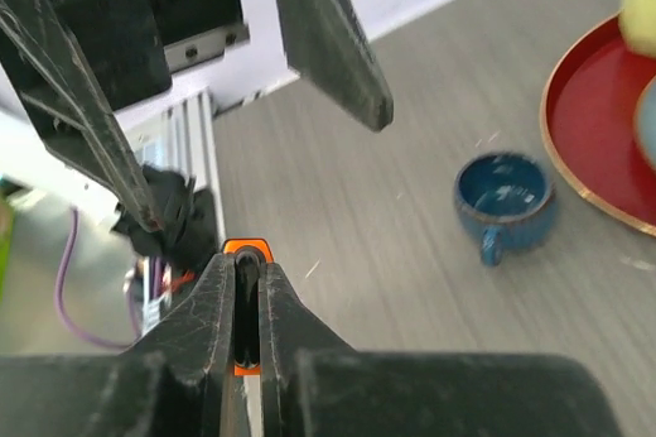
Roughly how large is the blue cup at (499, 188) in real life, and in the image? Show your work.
Actual span ≈ 9.1 cm
Edges: (483, 156), (529, 247)
Apparent span = √((529 − 483)² + (247 − 156)²) = 102 px
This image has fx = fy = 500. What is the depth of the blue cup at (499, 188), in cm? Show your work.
Depth = focal length × actual span / apparent span = 500 × 9.1 / 102 = 44.6 cm
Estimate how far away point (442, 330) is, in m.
0.450
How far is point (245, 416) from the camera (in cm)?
49.4
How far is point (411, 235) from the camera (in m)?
0.514
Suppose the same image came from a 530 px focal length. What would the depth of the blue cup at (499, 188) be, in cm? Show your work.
Depth = focal length × actual span / apparent span = 530 × 9.1 / 102 = 47.3 cm
